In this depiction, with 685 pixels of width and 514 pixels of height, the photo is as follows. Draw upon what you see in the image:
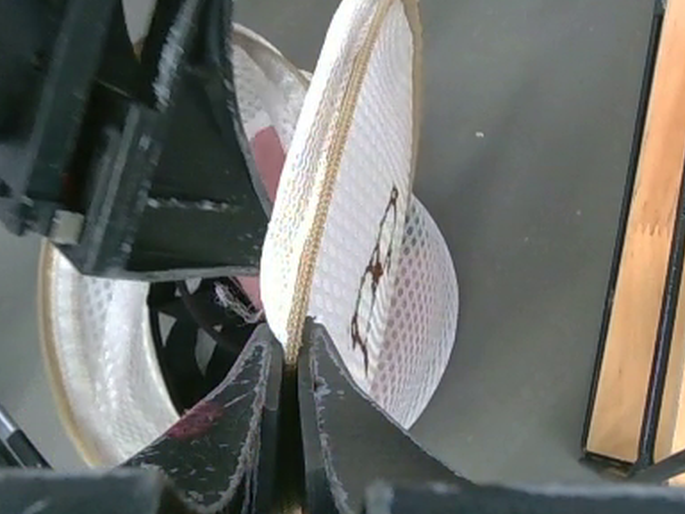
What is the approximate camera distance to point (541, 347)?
0.33 m

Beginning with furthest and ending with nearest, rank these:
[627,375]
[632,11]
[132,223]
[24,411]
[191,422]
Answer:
[24,411] → [632,11] → [627,375] → [132,223] → [191,422]

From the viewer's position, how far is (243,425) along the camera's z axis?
9.1cm

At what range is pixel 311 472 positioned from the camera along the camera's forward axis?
7.7cm

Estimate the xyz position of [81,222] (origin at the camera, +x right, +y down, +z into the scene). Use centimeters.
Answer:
(-7.1, -0.9, 18.7)

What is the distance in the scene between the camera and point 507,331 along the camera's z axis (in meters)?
0.34

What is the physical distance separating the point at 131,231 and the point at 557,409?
0.22 meters

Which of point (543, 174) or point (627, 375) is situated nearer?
point (627, 375)

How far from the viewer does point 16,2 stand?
0.563 ft

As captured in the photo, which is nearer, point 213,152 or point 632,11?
point 213,152

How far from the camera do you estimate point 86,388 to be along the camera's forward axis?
260mm

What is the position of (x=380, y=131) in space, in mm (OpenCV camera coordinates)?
(9, -29, 163)

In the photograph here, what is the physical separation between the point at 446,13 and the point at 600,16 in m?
0.08

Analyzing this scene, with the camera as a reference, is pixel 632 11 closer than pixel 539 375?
No

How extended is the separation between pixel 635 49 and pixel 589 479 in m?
0.21

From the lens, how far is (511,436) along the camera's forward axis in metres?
0.33

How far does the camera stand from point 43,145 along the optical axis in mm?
178

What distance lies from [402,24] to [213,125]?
69 mm

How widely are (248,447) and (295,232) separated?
5.4 cm

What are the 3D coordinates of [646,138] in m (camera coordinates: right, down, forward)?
(0.142, -0.056, 0.331)

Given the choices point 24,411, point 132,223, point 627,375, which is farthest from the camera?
point 24,411

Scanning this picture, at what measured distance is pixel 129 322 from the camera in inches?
10.61

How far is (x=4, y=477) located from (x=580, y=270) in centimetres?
32.7
